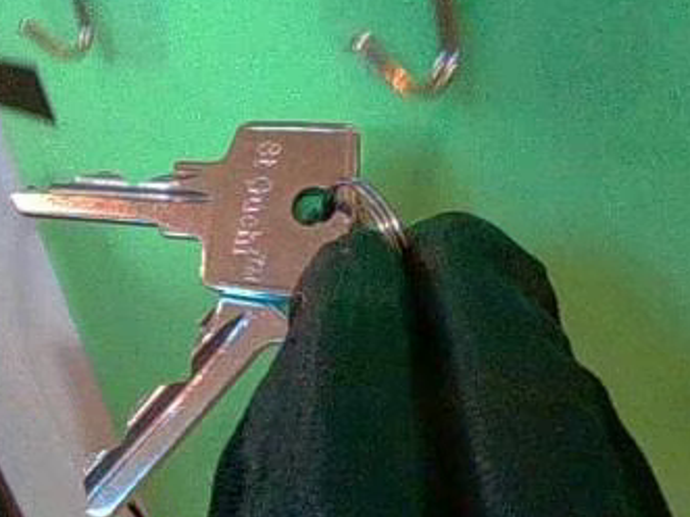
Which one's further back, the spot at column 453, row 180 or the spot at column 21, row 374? The spot at column 21, row 374 lies farther out.
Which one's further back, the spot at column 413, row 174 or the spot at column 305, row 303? The spot at column 413, row 174 lies farther out.
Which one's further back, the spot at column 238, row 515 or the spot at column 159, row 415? The spot at column 159, row 415 lies farther out.
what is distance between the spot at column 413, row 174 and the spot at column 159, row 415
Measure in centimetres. approx 4.9cm
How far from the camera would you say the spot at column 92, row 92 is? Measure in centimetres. Approximately 19.2cm.
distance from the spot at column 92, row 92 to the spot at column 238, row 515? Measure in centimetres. Best guess: 14.8cm.
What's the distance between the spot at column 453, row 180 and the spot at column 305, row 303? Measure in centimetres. 4.1cm
